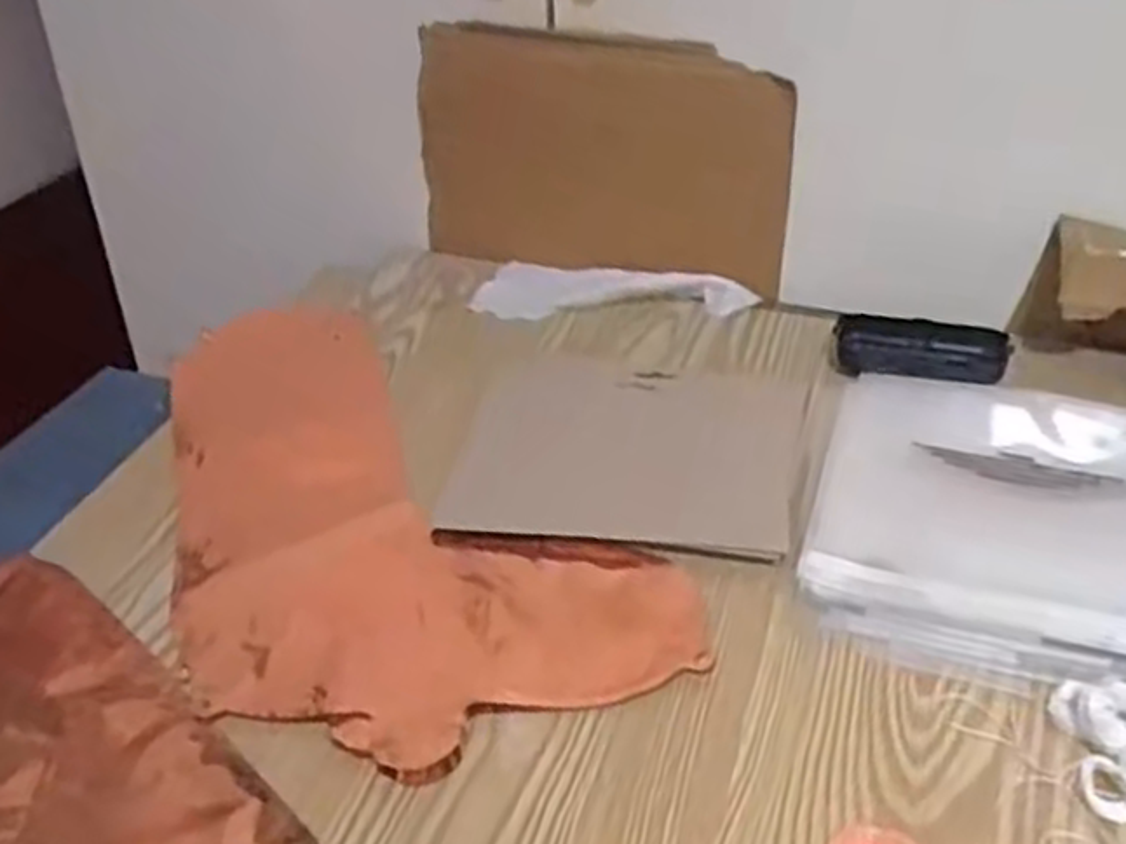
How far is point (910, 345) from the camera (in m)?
0.755
